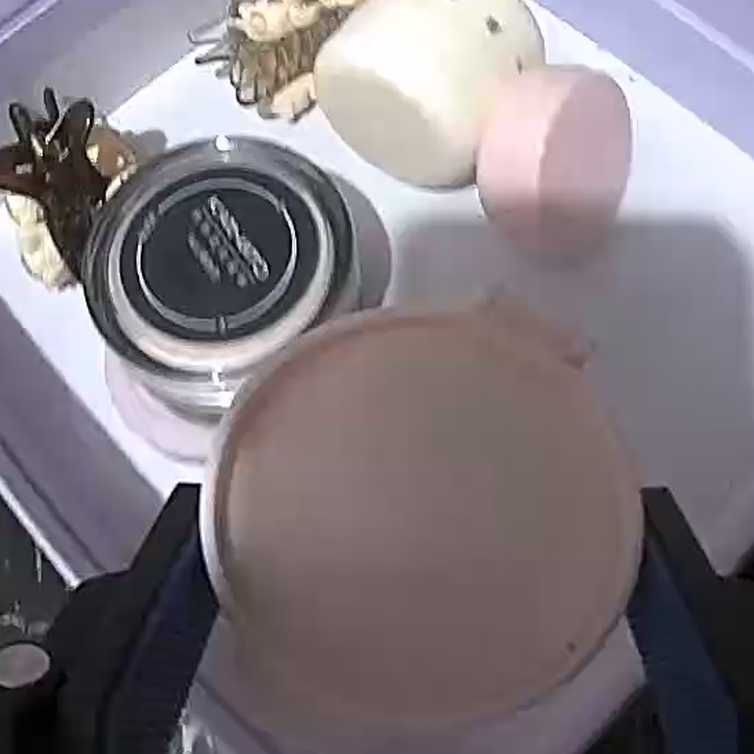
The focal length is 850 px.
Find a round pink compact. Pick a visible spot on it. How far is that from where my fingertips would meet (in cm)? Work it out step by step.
Where the fingertips would meet: at (423, 494), depth: about 13.1 cm
Round pink compact: at (554, 164), depth: about 20.5 cm
Ahead = object depth - fingertip depth = 20.5 - 13.1 = 7.4 cm
Right of the fingertips: about 3.2 cm
Down from the fingertips: about -6.2 cm
Total distance = sqrt(ahead^2 + right^2 + down^2) = sqrt(7.4^2 + 3.2^2 + (-6.2)^2) = 10.2 cm
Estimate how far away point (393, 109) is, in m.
0.215
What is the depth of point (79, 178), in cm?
20.9
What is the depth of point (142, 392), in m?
0.210
